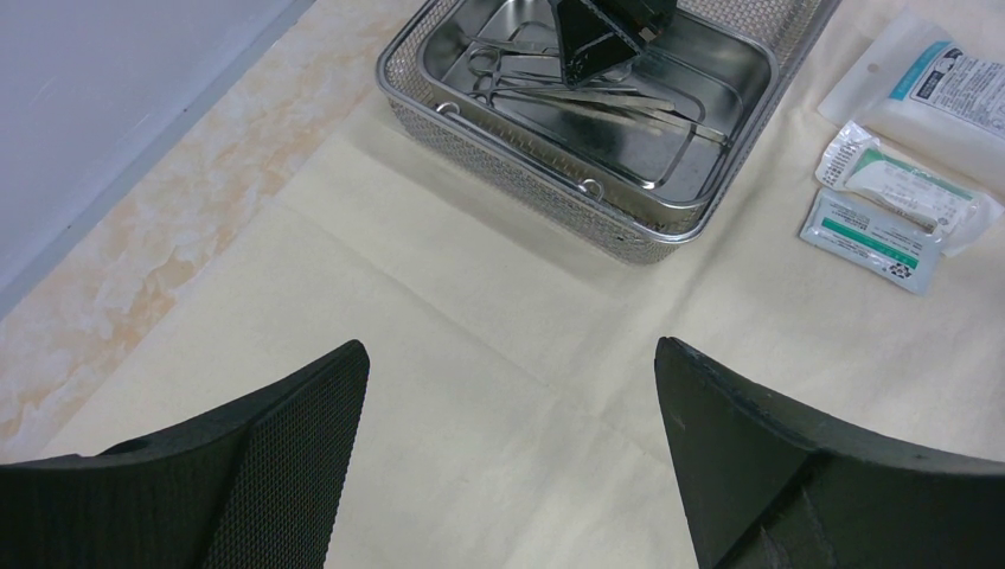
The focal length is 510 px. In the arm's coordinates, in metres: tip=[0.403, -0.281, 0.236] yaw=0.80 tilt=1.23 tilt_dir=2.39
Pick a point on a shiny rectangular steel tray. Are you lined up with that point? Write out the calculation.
Shiny rectangular steel tray: at (776, 26)
Spot straight below the gripper: (526, 421)
Error right in the picture: about 0.219 m
Error up in the picture: about 0.331 m
Picture right, in the arm's axes = (cos(yaw), sin(yaw)) = (cos(0.80), sin(0.80)) = (0.697, 0.717)
Picture up, in the arm's axes = (-sin(yaw), cos(yaw)) = (-0.717, 0.697)
Move = error right * picture right + error up * picture up = 0.219 * (0.697, 0.717) + 0.331 * (-0.717, 0.697) = (-0.085, 0.388) m
New position = tip + move = (0.403, -0.281) + (-0.085, 0.388) = (0.318, 0.107) m
Distance to move = sqrt((-0.085)^2 + 0.388^2) = 0.397 m
Lined up (within 0.02 m)? 0.397 >= 0.02, so no
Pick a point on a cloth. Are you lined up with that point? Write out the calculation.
Cloth: at (511, 471)
Spot straight below the gripper: (526, 421)
Error right in the picture: about -0.010 m
Error up in the picture: about -0.031 m
Picture right, in the arm's axes = (cos(yaw), sin(yaw)) = (cos(0.80), sin(0.80)) = (0.697, 0.717)
Picture up, in the arm's axes = (-sin(yaw), cos(yaw)) = (-0.717, 0.697)
Move = error right * picture right + error up * picture up = -0.010 * (0.697, 0.717) + (-0.031) * (-0.717, 0.697) = (0.015, -0.029) m
New position = tip + move = (0.403, -0.281) + (0.015, -0.029) = (0.418, -0.310) m
Distance to move = sqrt(0.015^2 + (-0.029)^2) = 0.033 m
Lined up (within 0.02 m)? 0.033 >= 0.02, so no
